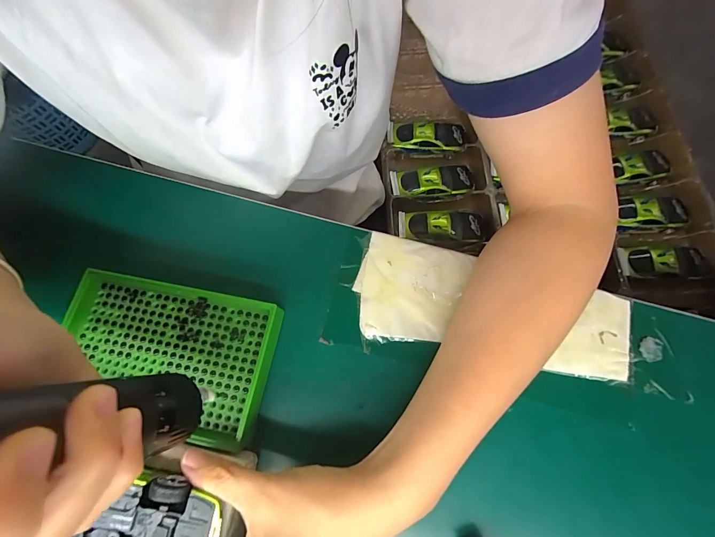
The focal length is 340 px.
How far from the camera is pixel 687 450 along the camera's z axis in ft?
0.998

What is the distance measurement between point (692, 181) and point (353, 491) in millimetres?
627

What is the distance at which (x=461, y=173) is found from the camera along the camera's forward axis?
521 mm

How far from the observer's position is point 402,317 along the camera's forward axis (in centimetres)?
24.3

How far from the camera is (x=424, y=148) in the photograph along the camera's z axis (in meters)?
0.538

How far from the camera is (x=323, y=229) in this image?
26.5 cm

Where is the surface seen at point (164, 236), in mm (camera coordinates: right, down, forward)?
(-168, -28, 296)

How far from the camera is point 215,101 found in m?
0.213

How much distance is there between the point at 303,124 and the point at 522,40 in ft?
0.430

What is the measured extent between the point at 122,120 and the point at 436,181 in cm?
39.9

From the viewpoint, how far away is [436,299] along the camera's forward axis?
246 mm

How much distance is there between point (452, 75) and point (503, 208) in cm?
34.0

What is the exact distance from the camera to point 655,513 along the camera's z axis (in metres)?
0.330

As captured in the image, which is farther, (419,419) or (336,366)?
(336,366)

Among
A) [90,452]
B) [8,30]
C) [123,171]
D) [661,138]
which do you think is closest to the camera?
[90,452]

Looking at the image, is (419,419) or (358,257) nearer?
(419,419)

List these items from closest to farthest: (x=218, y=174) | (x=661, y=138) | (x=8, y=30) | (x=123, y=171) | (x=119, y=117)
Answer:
(x=8, y=30), (x=119, y=117), (x=218, y=174), (x=123, y=171), (x=661, y=138)

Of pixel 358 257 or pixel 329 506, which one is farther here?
pixel 358 257

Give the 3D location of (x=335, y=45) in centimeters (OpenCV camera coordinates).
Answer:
(-1.2, -12.2, 18.7)

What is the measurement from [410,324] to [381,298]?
2.8 centimetres

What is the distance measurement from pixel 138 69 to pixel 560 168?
247 mm

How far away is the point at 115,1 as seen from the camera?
0.164 meters

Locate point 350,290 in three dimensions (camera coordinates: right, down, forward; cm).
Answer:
(-0.5, 1.6, 25.2)
